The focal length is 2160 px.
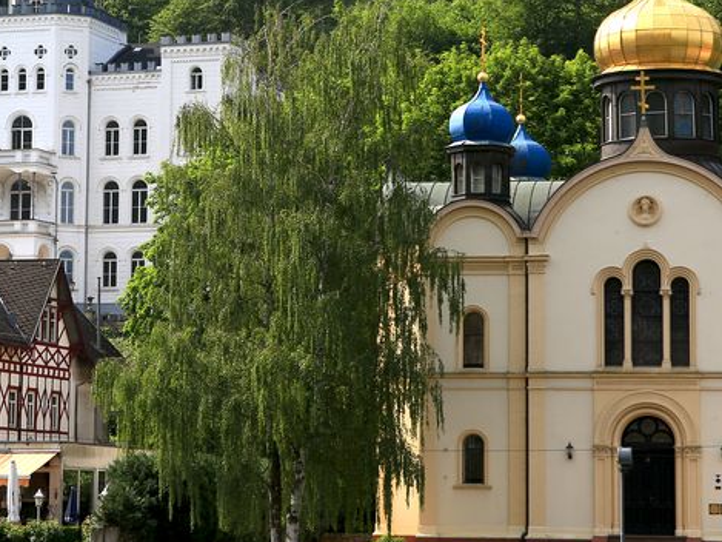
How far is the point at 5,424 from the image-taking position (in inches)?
2541

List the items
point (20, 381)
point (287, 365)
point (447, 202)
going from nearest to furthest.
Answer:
point (287, 365) → point (447, 202) → point (20, 381)

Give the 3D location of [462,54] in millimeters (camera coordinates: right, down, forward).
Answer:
(3524, -7497, 74558)

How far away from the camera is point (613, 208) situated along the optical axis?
169 feet

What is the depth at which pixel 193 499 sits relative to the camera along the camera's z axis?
152ft

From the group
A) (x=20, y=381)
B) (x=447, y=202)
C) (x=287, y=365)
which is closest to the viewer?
(x=287, y=365)

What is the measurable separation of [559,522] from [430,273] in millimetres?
7505

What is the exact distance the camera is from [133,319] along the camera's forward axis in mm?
69097

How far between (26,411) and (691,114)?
23322mm

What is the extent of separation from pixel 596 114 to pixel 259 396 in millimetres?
27635

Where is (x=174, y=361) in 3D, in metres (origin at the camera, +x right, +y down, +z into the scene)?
(-3.94, 1.90, 45.66)

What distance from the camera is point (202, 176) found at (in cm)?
4801

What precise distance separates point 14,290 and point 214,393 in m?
24.1

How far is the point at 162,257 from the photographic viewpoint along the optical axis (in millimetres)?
49320

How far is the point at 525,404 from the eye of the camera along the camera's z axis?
51.7 m

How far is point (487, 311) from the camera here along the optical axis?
170 ft

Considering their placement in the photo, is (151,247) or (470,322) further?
(151,247)

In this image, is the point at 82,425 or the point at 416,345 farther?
the point at 82,425

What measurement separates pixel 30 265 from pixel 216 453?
24178 mm

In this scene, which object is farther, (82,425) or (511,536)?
(82,425)

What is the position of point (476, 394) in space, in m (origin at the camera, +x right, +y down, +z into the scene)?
(2.77, 2.97, 51.91)

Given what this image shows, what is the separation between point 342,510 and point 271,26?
11.0m

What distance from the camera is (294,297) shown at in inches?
1780
